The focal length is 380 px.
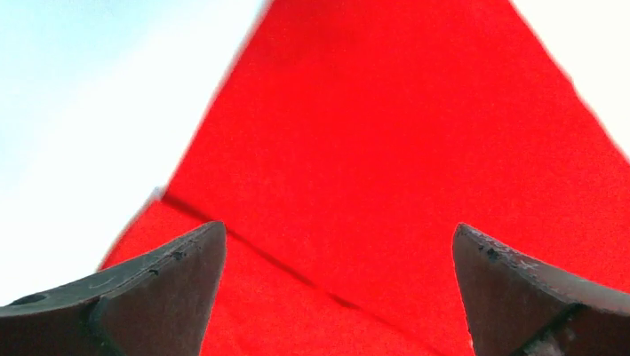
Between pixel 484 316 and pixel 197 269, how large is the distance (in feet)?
0.299

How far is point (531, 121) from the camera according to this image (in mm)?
269

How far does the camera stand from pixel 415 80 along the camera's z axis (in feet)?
0.795

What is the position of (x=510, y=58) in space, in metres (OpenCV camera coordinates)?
(0.131, -0.080, 0.247)

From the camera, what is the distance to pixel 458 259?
0.140 m

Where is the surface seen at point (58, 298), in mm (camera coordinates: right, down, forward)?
(-51, 24, 78)

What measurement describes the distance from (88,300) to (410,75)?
21.4 cm

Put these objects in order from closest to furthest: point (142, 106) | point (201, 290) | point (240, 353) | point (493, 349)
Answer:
point (493, 349) < point (201, 290) < point (142, 106) < point (240, 353)

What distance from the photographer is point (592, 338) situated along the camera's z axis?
0.063 meters

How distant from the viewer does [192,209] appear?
253mm

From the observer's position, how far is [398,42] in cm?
23.1

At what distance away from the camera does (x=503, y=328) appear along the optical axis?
0.099 metres

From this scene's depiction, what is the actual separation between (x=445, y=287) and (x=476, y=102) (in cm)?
16.0

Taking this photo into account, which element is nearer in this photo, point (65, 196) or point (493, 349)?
point (493, 349)

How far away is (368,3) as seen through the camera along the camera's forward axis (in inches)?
8.66

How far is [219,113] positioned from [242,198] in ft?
0.191

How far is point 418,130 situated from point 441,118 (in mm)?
17

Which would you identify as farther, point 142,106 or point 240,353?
point 240,353

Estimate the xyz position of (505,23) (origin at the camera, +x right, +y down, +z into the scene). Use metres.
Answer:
(0.122, -0.099, 0.237)

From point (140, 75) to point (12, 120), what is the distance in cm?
7.2

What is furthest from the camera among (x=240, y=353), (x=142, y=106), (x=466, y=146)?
(x=240, y=353)

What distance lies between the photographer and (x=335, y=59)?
0.230 metres

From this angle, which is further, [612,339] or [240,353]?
[240,353]
